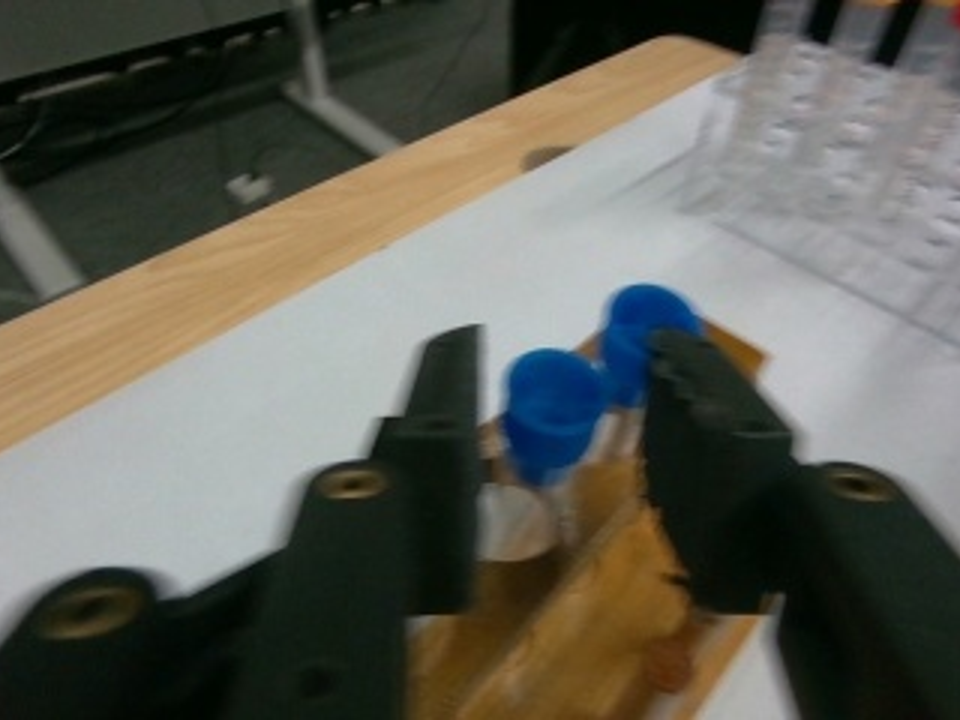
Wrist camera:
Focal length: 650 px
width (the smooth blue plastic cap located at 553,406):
1.2 centimetres
